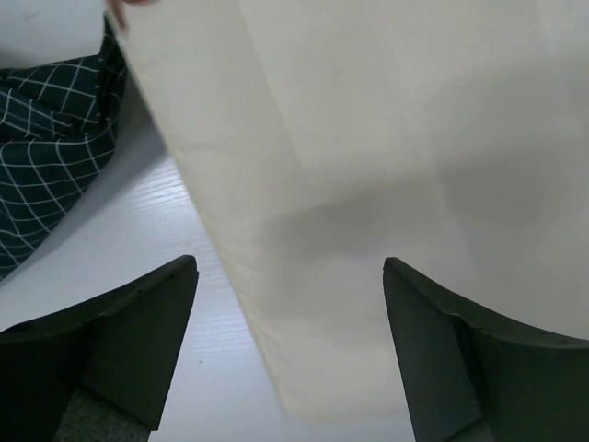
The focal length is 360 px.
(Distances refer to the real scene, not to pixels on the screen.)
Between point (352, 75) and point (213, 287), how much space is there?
0.648 feet

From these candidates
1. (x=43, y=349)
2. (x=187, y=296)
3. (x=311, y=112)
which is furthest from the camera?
(x=311, y=112)

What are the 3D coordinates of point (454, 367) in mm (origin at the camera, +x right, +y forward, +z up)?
(34, 81, -34)

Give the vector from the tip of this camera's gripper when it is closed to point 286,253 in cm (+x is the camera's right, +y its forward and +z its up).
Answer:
(-0.6, 11.1, -0.6)

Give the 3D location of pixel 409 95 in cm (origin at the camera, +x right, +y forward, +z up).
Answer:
(7.4, 24.7, 8.4)

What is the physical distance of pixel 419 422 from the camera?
106 millimetres

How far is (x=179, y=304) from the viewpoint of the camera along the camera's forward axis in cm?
13.0

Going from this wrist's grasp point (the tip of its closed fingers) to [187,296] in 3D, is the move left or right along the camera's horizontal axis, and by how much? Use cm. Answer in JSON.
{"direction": "left", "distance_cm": 3.9}

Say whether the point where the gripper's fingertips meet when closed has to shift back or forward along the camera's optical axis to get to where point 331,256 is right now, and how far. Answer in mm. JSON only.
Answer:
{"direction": "forward", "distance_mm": 113}

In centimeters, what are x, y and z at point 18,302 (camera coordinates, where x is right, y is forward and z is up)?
(-26.1, 32.9, -7.7)

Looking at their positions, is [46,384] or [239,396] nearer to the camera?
[46,384]

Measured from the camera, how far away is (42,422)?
0.218 ft

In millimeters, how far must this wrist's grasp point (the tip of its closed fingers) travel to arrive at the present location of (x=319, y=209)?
118

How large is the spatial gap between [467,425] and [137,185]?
286 mm

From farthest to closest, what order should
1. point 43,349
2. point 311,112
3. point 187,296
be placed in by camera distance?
point 311,112 > point 187,296 > point 43,349

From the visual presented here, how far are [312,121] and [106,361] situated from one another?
201 millimetres

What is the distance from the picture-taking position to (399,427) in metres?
0.306

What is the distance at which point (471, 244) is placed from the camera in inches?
10.54

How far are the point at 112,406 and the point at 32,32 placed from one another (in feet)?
1.045

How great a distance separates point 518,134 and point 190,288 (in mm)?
237

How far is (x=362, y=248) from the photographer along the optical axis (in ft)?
0.869

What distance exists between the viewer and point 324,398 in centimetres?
30.9

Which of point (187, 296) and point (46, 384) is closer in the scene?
point (46, 384)

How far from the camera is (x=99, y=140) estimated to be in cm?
26.8

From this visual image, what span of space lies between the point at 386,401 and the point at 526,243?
169 millimetres

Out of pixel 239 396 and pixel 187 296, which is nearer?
pixel 187 296

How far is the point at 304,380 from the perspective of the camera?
0.307 metres
